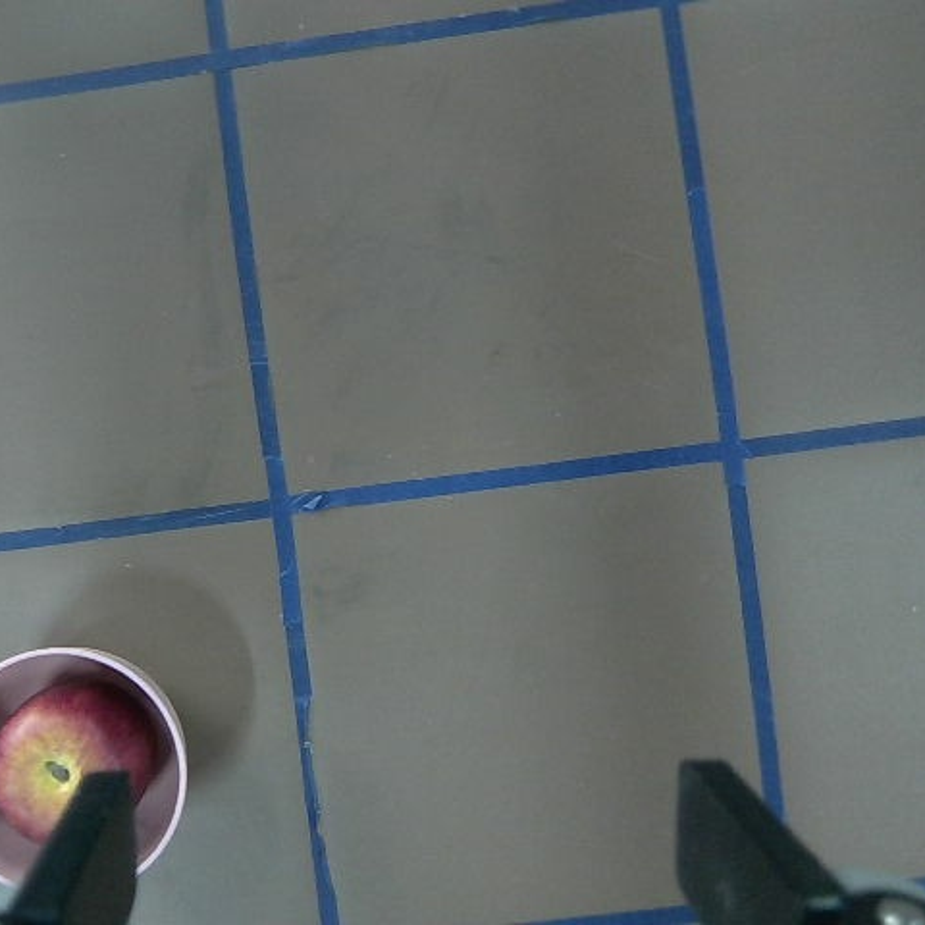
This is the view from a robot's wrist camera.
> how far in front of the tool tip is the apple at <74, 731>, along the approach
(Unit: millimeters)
Around 243 mm to go.
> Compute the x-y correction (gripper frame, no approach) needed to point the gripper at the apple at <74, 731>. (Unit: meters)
Go 0.134 m to the left and 0.091 m down.
